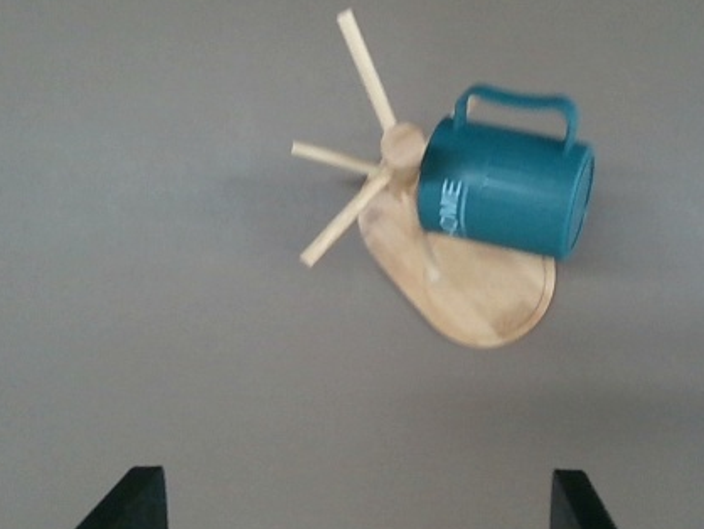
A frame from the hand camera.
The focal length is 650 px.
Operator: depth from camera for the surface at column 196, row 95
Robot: Around 657 mm
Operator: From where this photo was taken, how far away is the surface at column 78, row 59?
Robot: Around 664 mm
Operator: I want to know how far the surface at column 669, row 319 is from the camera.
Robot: Around 630 mm
